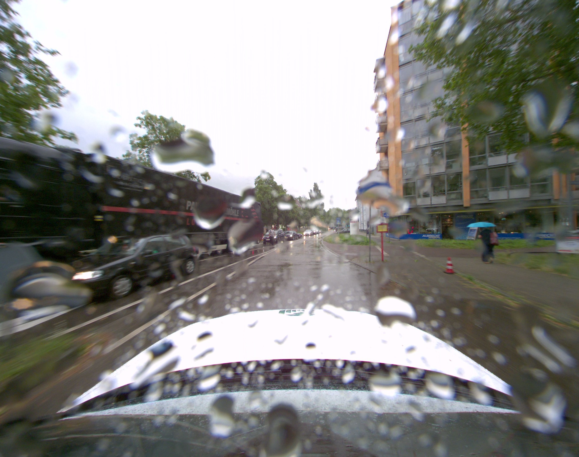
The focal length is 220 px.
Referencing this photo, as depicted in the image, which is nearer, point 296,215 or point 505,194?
point 505,194

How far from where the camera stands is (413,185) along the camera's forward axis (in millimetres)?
21678

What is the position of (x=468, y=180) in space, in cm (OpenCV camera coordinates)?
(1461, -389, 1809)

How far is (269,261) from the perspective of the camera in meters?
9.88

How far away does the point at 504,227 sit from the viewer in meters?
21.1

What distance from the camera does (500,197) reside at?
56.1 ft

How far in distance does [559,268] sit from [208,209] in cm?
1448

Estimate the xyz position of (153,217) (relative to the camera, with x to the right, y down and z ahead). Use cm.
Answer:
(-583, -41, 901)

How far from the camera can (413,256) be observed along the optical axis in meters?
11.3

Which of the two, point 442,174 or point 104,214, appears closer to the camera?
point 104,214

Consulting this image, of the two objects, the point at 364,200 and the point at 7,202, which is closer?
the point at 7,202

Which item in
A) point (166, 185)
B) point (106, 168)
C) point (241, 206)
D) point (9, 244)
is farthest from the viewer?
point (241, 206)

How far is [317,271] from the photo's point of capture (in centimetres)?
779

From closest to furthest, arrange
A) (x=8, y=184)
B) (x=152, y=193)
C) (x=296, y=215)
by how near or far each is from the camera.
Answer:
(x=8, y=184) < (x=152, y=193) < (x=296, y=215)

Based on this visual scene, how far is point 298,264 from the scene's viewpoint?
30.2 feet

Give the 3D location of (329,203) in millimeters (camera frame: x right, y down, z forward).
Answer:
(1655, -1055, 9913)

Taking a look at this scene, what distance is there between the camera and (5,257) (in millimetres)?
4986

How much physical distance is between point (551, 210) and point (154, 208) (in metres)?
26.3

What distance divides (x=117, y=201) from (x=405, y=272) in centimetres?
1003

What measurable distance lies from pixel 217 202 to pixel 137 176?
512cm

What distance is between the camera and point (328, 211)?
32.9 ft

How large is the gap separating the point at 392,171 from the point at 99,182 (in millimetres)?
10702

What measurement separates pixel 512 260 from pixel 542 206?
39.8 feet
